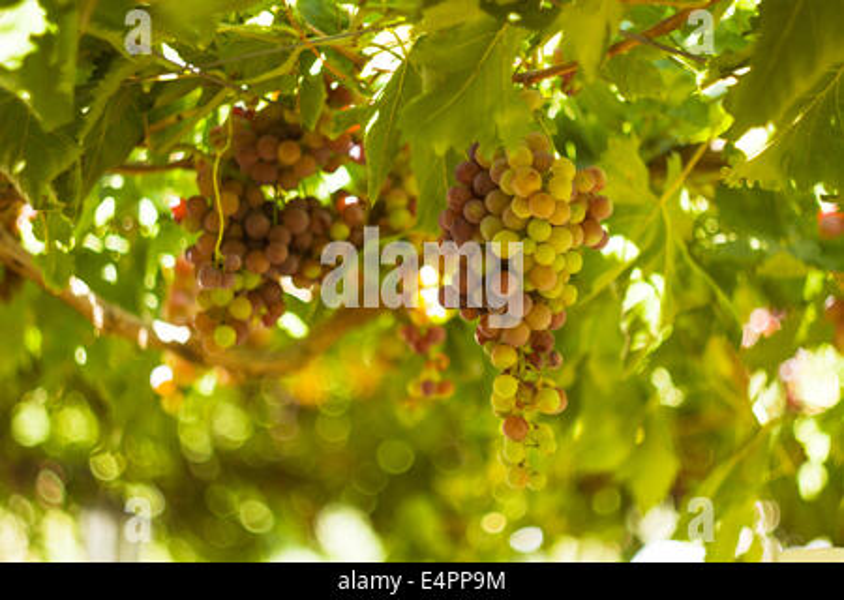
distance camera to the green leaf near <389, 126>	1.1 m
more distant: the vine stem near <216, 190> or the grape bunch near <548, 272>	The vine stem
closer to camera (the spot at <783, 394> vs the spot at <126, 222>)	The spot at <783, 394>
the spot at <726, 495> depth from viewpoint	1.4 m
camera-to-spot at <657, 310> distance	1.4 m
